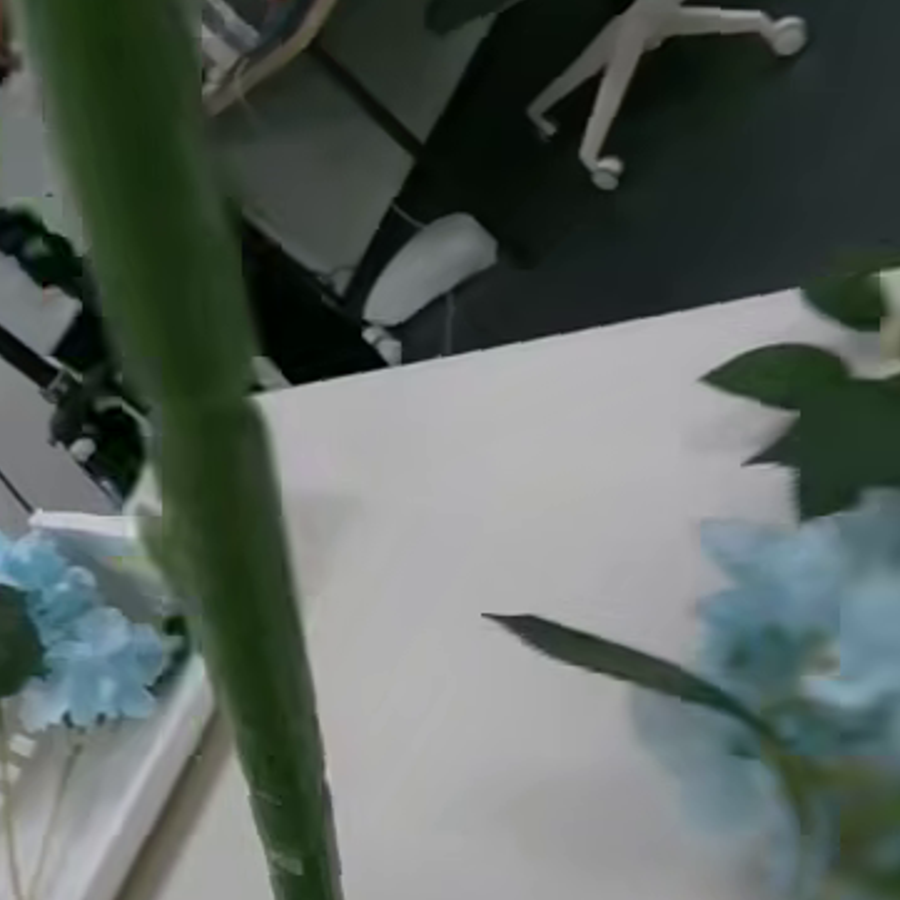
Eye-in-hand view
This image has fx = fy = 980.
Query: Ignore everything else; how wide is the large green leaf at pixel (771, 375)? Answer in inches. Reply in plain English.
Result: To grasp the large green leaf at pixel (771, 375), the gripper must open about 1.1 inches.
Query: Looking at this photo, what's the depth of the large green leaf at pixel (771, 375)? Answer in inches. Reply in plain English.
Result: The z-distance from the camera to the large green leaf at pixel (771, 375) is 16.6 inches.
